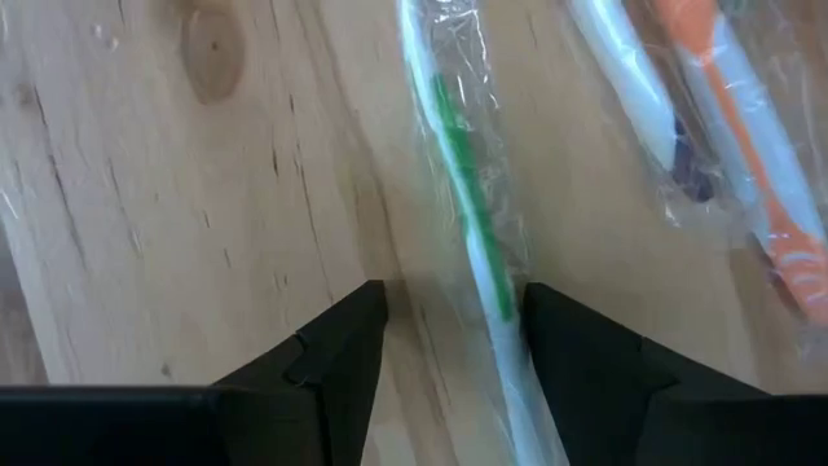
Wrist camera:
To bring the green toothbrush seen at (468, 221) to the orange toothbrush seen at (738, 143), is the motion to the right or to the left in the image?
right
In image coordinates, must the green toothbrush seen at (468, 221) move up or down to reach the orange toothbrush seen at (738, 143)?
up
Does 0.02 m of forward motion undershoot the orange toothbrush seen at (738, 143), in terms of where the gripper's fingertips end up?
Nope.
